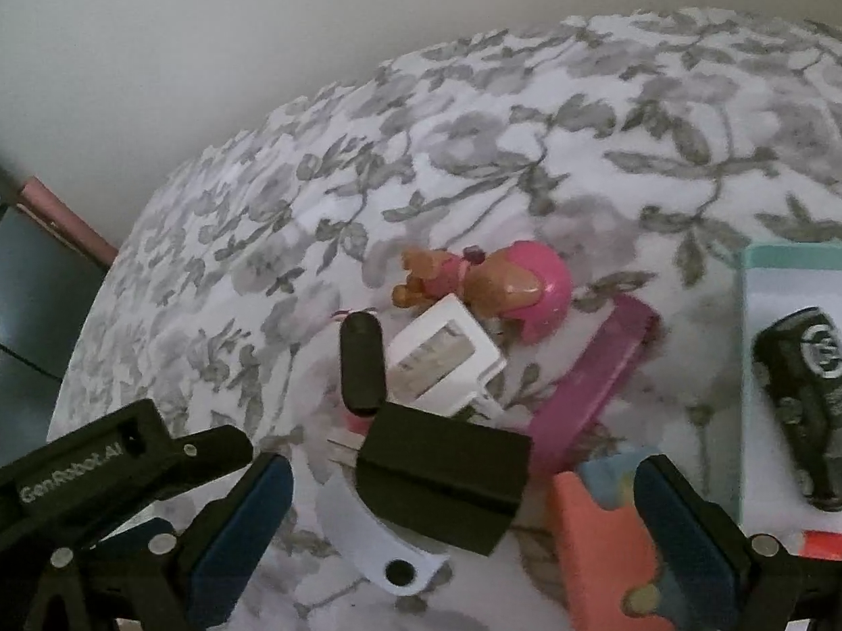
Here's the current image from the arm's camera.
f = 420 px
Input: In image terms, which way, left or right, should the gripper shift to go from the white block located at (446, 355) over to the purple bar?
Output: Right
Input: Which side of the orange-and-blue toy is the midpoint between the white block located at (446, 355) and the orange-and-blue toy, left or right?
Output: Left
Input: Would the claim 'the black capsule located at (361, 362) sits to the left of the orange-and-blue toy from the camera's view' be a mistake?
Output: No
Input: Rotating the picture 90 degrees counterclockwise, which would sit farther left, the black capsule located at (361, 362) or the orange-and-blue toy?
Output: The black capsule
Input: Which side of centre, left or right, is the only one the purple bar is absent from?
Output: Left
